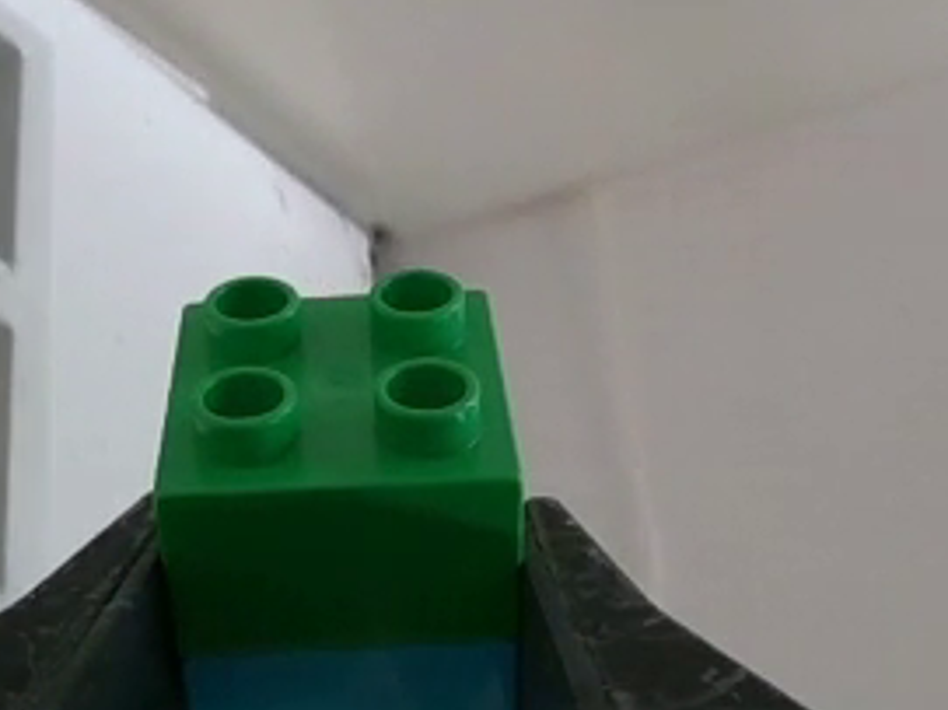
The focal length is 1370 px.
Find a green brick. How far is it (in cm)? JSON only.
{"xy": [341, 487], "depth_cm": 11.4}
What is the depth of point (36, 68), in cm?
41.6
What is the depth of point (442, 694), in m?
0.128
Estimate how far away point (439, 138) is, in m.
0.874
